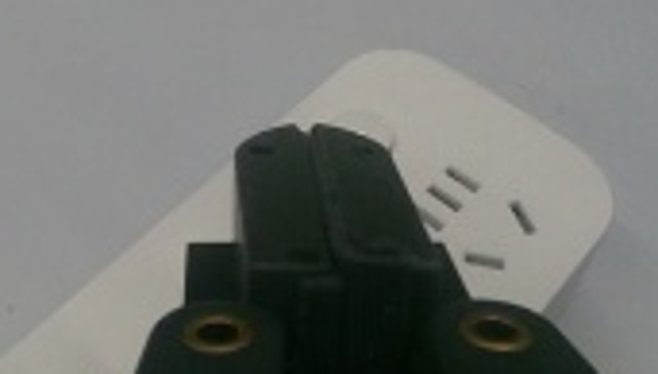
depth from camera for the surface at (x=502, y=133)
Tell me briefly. Roughly 19.5 cm from the viewpoint.
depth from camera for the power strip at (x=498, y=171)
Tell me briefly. Roughly 18.8 cm from the viewpoint.
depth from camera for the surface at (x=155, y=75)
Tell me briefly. Roughly 23.6 cm from the viewpoint.
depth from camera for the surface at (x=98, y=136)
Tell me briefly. Roughly 22.1 cm from the viewpoint.
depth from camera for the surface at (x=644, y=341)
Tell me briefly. Roughly 20.5 cm from the viewpoint.
